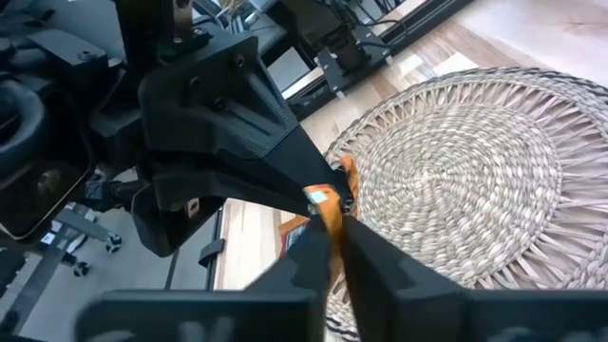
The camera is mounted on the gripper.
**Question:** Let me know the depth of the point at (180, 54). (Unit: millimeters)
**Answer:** Roughly 103 millimeters

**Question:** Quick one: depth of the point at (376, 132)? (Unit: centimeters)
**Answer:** Roughly 46.2 centimeters

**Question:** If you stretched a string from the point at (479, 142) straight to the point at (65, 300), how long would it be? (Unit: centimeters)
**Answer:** Roughly 394.0 centimeters

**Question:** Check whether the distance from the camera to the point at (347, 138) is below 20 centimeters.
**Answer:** Nope

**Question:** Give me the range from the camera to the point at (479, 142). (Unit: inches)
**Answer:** Roughly 13.5 inches

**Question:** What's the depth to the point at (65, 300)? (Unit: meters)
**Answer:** Roughly 3.033 meters

